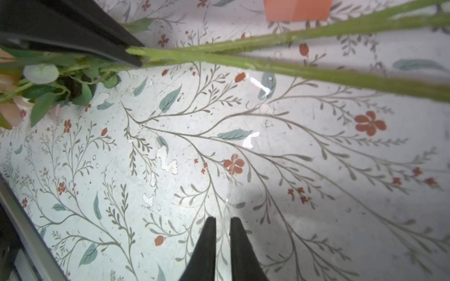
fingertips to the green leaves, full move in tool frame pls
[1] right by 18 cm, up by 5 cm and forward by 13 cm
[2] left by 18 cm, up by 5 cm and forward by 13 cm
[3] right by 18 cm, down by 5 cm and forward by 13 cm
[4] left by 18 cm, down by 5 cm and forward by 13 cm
2
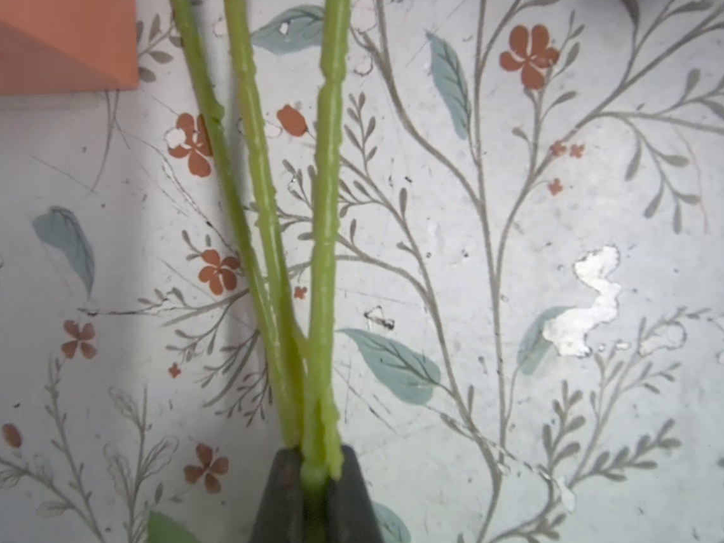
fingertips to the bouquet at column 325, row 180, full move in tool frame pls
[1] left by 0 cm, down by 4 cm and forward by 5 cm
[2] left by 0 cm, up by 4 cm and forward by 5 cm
2
